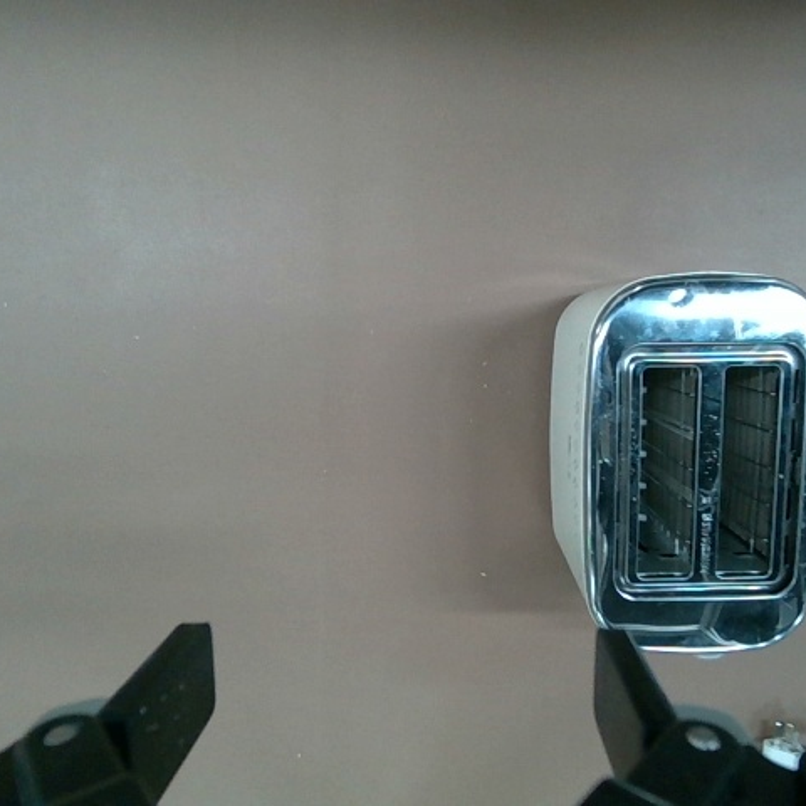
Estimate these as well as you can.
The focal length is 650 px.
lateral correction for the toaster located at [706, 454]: right 177 millimeters
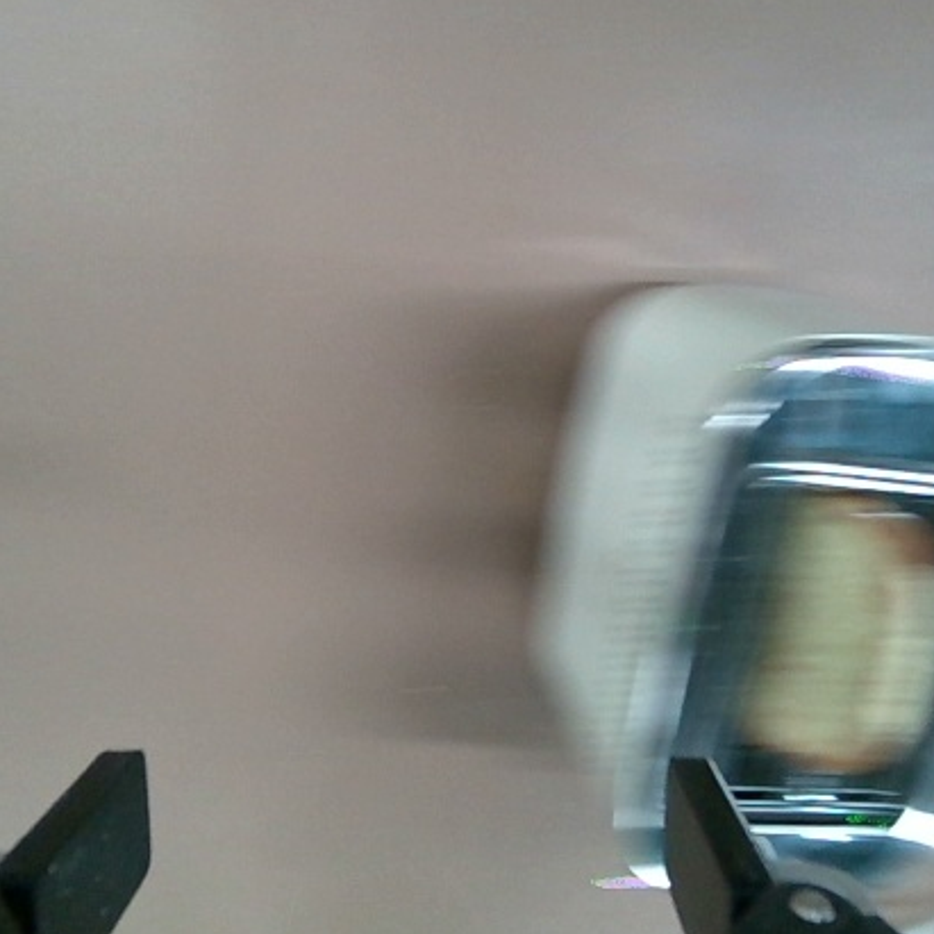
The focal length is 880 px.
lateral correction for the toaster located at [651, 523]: right 90 millimeters
